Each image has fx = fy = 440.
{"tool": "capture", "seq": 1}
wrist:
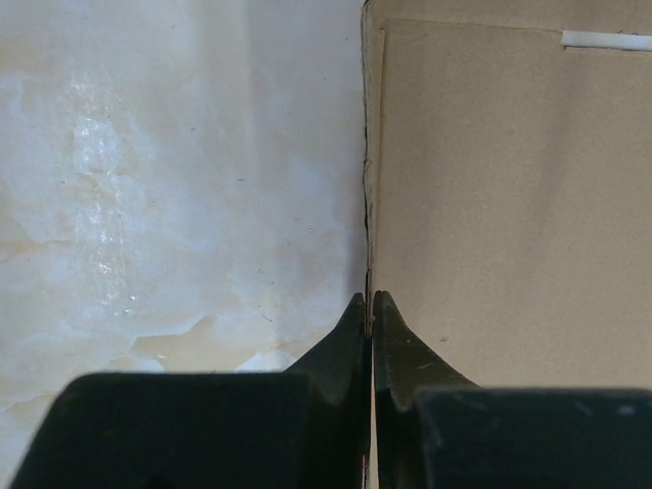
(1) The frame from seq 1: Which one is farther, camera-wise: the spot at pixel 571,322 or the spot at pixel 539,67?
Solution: The spot at pixel 571,322
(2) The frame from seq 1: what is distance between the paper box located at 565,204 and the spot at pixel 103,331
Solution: About 176 mm
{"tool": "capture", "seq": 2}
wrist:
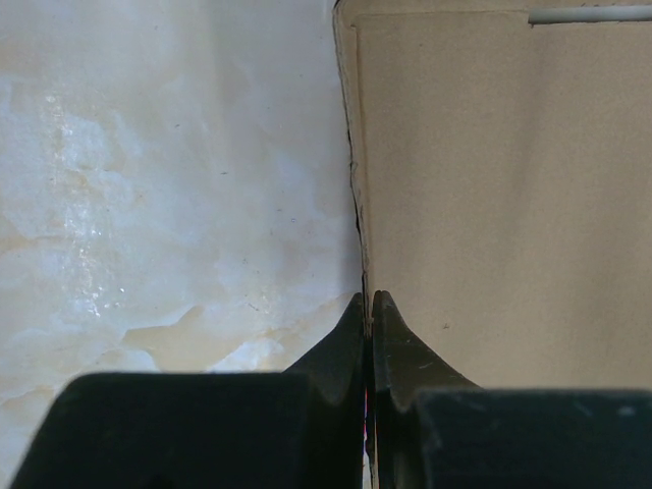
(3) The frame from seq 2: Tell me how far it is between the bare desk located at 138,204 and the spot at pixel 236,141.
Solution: About 40 mm
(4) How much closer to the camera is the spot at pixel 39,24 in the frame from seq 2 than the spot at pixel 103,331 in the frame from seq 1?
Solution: 30 mm
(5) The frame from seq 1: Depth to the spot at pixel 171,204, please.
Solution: About 148 mm
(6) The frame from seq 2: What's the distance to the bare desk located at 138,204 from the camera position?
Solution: About 155 mm
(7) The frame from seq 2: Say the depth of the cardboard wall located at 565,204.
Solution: About 169 mm
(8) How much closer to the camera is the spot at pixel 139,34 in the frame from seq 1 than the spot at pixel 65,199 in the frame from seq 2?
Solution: 23 mm
